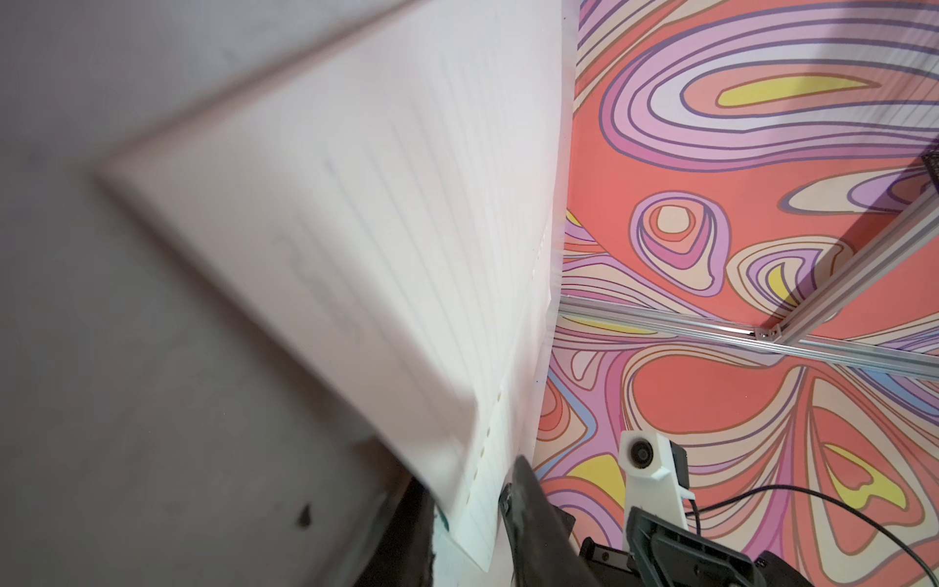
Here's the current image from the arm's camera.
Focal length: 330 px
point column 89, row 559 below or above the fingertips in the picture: below
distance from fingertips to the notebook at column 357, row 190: 8 cm
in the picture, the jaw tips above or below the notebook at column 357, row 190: below
